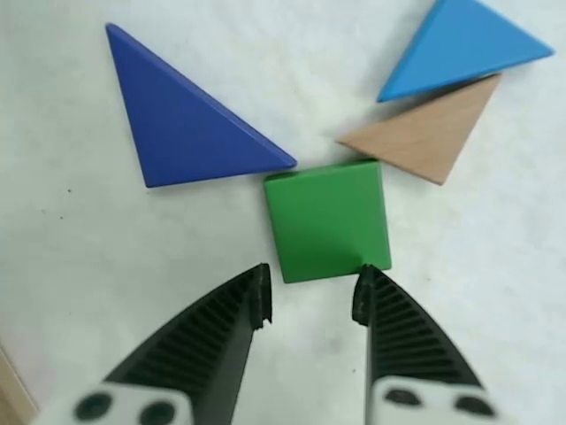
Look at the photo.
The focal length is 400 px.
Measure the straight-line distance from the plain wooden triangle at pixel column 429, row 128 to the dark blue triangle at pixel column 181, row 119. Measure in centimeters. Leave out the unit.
7.1
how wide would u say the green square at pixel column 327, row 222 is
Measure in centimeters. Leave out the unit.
3.5
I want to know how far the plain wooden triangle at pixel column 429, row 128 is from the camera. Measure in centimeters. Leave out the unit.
11.2
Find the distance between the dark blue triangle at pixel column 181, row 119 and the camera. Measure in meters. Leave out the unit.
0.116
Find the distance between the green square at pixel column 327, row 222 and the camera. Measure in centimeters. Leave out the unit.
12.2
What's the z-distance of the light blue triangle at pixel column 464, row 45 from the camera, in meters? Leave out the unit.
0.103
